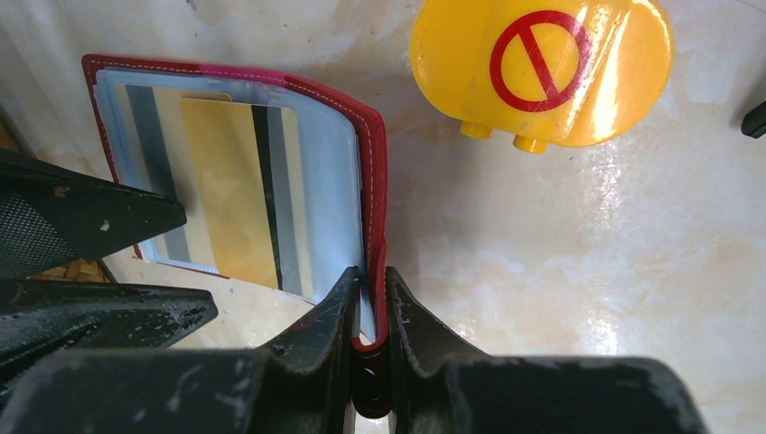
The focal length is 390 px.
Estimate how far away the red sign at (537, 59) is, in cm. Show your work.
Actual span ≈ 2.3 cm
Edges: (494, 46), (585, 74)
Span in the image = sqrt((585 - 494)^2 + (74 - 46)^2) = 95 px
Distance = focal length * actual span / span in the image = 390 * 2.3 / 95 = 9.4 cm
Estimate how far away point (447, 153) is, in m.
0.15
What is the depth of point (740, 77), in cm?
11.3
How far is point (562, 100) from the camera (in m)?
0.10
